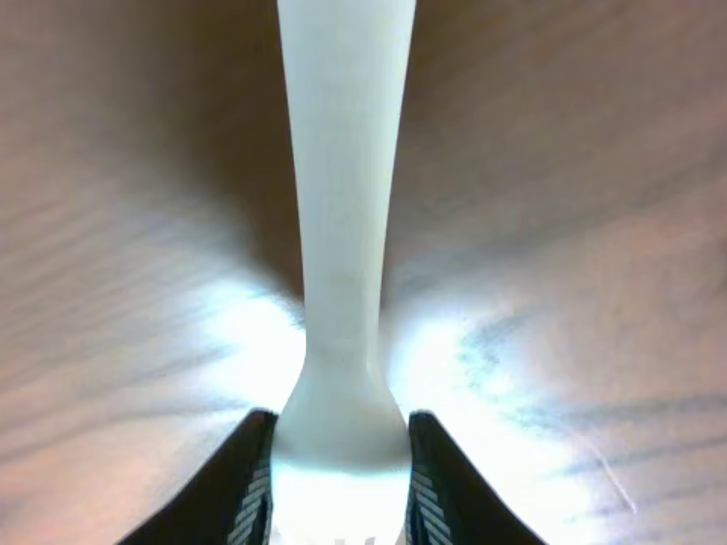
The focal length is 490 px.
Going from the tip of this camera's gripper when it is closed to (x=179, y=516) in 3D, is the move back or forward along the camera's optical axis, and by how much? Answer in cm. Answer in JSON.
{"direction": "back", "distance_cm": 3.4}

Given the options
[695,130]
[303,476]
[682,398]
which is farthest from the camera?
[682,398]

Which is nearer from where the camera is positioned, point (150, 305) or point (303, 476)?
point (303, 476)

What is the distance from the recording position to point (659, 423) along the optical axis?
0.459 feet

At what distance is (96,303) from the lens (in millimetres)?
120

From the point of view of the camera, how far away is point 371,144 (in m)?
0.101

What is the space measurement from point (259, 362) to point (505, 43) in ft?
0.308

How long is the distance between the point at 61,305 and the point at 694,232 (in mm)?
154

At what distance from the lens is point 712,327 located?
0.421ft

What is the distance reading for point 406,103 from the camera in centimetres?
10.4

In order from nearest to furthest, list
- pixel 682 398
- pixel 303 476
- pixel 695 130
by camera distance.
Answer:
pixel 303 476, pixel 695 130, pixel 682 398

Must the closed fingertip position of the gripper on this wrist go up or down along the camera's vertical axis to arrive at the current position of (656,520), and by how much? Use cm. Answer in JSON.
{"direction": "down", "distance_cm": 4.2}

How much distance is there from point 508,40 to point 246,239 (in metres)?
0.070

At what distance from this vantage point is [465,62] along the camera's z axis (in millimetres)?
101

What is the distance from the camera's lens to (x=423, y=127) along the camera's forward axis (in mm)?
106

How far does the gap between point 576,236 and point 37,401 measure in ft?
0.485

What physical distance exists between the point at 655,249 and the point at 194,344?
11.5 centimetres

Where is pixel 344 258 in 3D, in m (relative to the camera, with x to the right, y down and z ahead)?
(-0.004, -0.003, 0.108)

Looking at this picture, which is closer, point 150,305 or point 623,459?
point 150,305

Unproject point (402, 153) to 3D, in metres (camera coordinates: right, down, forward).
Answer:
(0.008, -0.026, 0.108)

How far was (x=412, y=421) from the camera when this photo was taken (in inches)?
3.72

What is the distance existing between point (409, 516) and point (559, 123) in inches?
3.45

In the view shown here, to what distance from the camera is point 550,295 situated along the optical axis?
0.404ft

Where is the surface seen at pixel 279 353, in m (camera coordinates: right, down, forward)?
(-0.022, 0.021, 0.127)

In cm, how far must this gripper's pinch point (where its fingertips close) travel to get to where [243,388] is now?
4.6

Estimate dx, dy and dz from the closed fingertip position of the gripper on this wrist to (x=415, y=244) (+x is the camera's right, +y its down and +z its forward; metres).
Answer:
(0.017, -0.041, 0.022)

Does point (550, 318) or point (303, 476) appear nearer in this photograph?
point (303, 476)
